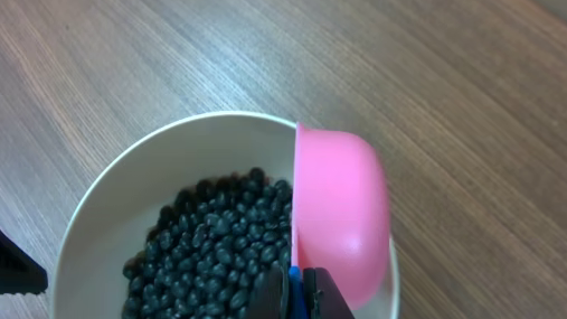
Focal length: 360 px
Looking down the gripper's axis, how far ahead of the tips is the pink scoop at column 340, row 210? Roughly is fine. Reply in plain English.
Moving straight along its axis, the tool tip reaches the level of the pink scoop at column 340, row 210 after 0.03 m.
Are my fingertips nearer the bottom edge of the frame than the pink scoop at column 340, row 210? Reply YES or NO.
YES.
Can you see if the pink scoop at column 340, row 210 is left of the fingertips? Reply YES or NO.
NO.
